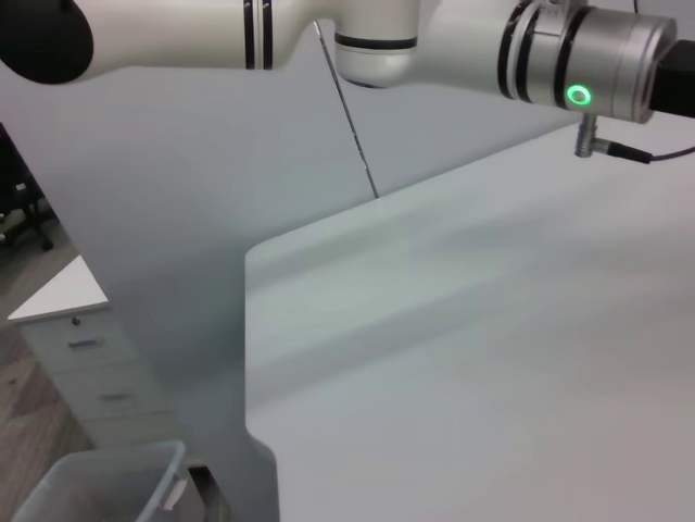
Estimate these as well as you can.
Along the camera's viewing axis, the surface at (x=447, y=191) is 0.840 m out.
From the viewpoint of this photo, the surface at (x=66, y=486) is 1.664 m away.
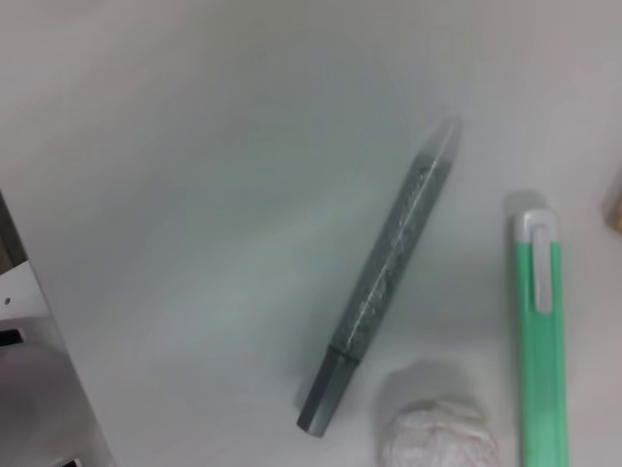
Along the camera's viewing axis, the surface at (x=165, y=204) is 0.248 m out.
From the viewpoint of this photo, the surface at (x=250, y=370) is 0.237 m away.
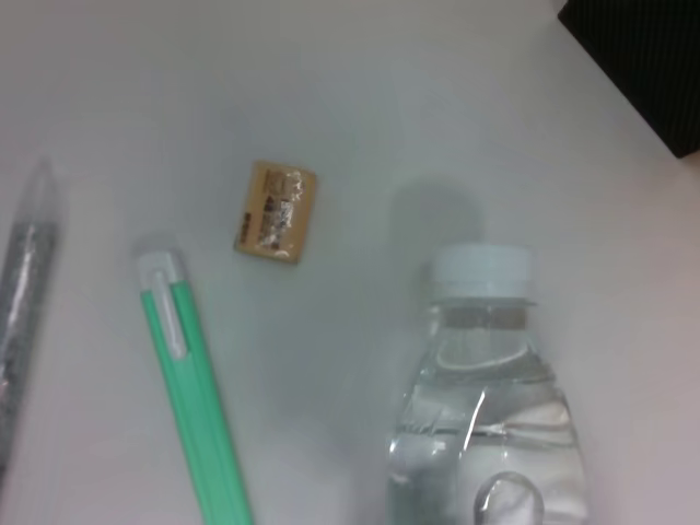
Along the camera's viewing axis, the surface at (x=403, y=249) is 0.239 m out.
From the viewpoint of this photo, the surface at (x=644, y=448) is 0.236 m away.
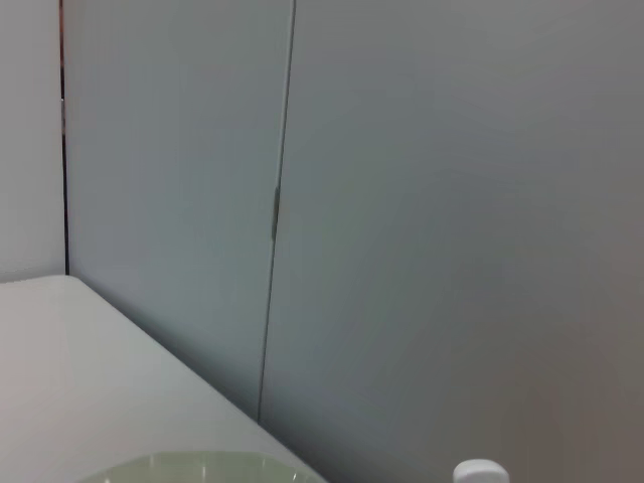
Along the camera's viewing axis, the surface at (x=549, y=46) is 0.348 m out.
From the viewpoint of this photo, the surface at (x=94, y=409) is 0.555 m away.
